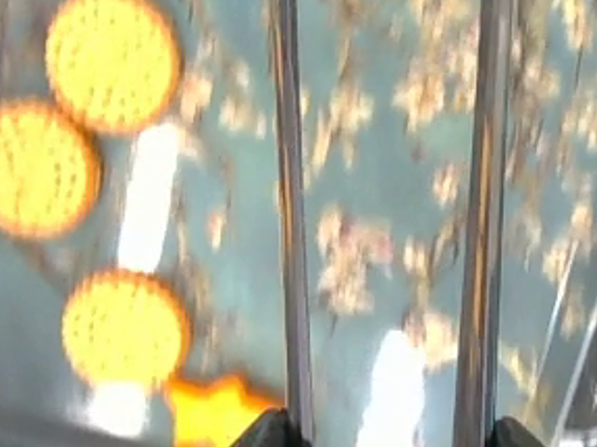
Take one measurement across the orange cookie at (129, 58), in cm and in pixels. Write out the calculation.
Actual size ≈ 4.7 cm
Endpoints: (46, 58), (179, 58)
Size in the image = 179 - 46 = 133 px
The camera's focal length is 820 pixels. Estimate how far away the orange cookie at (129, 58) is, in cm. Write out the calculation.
Depth = focal length · actual size / size in the image = 820 · 4.7 / 133 = 29.0 cm
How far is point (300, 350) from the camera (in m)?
0.316
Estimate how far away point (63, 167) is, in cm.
29.3
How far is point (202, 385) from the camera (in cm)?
32.0
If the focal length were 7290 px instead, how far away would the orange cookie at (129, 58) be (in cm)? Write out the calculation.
Depth = focal length · actual size / size in the image = 7290 · 4.7 / 133 = 257.6 cm
